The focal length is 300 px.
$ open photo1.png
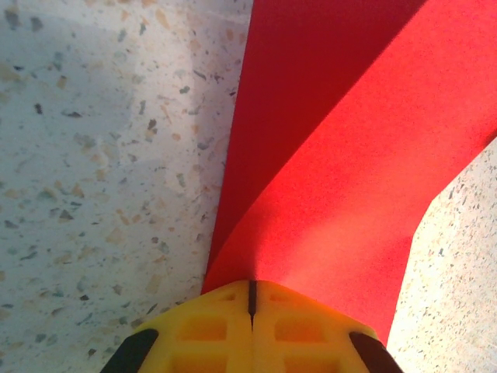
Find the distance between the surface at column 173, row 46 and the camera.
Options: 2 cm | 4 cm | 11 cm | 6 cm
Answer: 6 cm
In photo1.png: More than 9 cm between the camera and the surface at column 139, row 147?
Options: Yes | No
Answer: No
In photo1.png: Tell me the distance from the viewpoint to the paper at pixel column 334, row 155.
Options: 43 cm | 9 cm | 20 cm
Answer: 9 cm
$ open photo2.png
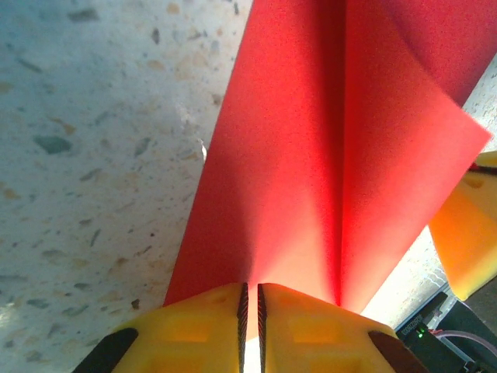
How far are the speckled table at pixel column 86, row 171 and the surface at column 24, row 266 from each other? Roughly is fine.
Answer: 2 cm
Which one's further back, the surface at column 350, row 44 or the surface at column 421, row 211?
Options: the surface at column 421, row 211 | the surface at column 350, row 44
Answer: the surface at column 421, row 211
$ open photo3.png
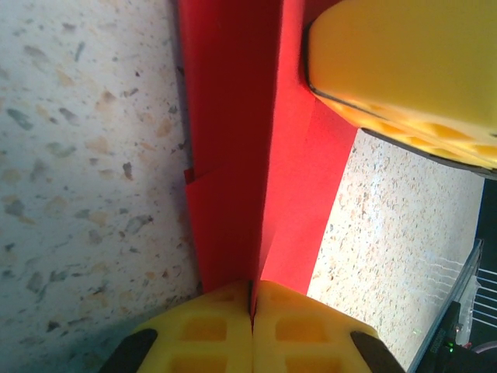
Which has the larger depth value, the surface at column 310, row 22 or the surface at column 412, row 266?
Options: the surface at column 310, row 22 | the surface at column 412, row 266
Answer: the surface at column 412, row 266
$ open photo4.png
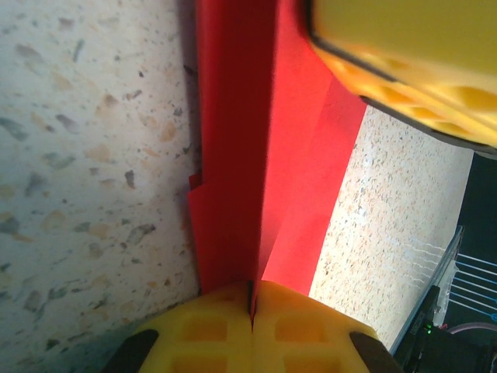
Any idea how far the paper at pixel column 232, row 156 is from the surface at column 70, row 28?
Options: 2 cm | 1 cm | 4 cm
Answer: 4 cm
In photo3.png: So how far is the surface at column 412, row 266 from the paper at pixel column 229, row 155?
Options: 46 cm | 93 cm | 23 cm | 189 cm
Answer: 23 cm
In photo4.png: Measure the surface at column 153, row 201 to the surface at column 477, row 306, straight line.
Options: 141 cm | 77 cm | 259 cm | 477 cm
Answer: 77 cm
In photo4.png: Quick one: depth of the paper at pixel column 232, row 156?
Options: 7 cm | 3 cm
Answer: 7 cm
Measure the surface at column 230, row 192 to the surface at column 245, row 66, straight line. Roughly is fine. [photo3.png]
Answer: 3 cm
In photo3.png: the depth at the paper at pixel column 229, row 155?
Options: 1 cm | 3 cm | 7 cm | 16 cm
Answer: 7 cm
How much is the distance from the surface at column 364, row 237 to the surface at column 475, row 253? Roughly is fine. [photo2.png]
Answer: 3 cm
